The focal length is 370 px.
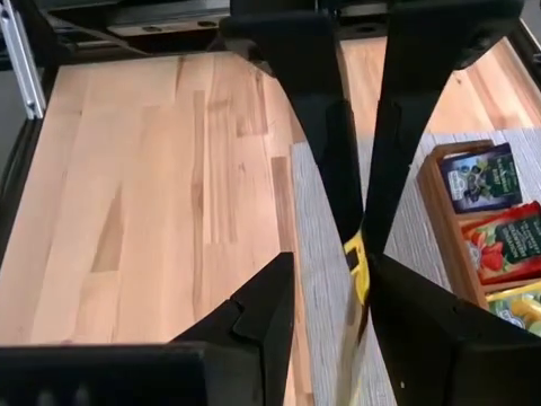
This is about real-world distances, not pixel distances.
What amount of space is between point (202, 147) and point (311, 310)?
260 millimetres

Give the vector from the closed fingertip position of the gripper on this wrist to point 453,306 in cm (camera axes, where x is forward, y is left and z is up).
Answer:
(-4.1, -1.5, -0.1)

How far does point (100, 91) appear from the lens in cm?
56.6

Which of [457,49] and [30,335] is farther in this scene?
[30,335]

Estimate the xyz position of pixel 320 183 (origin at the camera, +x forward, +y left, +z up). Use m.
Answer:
(0.456, -0.064, 0.025)

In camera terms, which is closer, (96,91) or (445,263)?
(445,263)

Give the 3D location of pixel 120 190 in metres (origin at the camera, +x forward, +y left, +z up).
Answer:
(0.475, 0.189, 0.016)

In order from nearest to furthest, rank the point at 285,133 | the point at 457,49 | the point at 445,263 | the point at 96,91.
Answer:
the point at 457,49, the point at 445,263, the point at 285,133, the point at 96,91

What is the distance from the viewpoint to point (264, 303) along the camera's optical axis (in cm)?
7.1

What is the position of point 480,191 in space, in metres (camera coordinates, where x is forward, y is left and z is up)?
(0.371, -0.225, 0.013)

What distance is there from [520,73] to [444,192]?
11.81 inches

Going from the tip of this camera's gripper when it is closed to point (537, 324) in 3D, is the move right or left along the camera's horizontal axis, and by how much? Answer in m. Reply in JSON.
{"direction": "right", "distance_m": 0.219}

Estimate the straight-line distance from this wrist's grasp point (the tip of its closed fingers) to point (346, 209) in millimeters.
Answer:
17

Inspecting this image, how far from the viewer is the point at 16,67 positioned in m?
0.530

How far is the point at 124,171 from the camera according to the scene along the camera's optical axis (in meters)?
0.489

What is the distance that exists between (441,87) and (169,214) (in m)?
0.398

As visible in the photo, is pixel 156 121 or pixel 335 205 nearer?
pixel 335 205

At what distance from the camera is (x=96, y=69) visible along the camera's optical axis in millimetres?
591

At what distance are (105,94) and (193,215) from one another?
26.1 centimetres

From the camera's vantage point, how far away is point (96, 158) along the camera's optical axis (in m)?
0.504

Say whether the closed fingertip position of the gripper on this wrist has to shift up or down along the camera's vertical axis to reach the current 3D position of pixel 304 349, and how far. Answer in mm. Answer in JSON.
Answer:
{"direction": "down", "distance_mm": 129}

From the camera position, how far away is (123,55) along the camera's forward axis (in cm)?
59.4

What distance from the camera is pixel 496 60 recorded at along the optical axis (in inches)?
21.30

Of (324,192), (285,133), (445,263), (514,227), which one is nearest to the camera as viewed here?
(514,227)

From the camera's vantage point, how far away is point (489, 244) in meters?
0.361

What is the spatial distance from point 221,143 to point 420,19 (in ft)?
1.407

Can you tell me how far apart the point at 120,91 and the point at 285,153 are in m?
0.278
